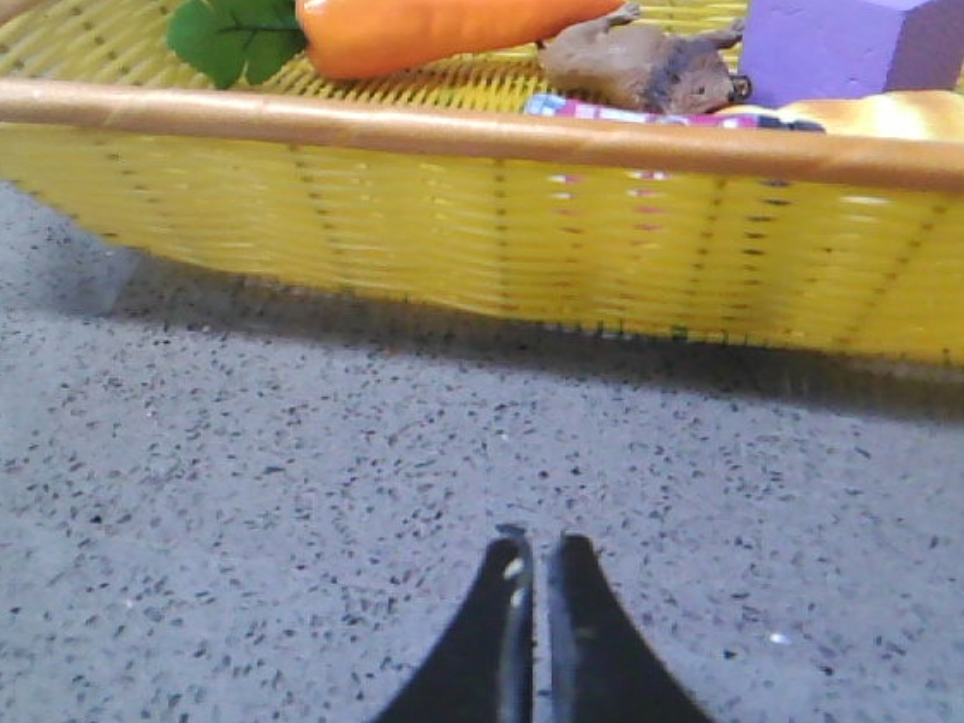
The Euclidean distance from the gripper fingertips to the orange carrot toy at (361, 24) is 28.7 cm.
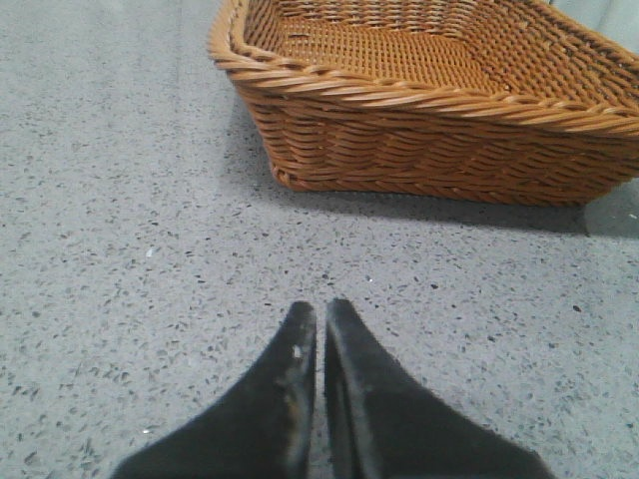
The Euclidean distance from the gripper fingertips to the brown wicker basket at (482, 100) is 12.5 cm.
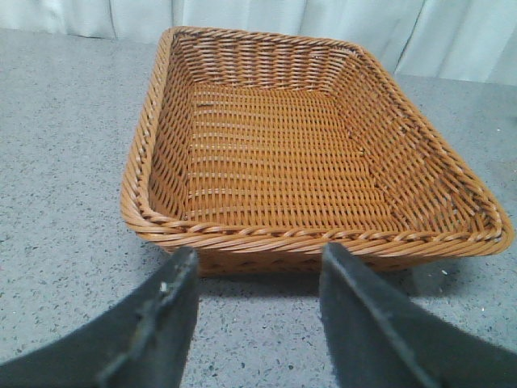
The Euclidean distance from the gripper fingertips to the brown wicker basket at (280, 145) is 28.7 cm.
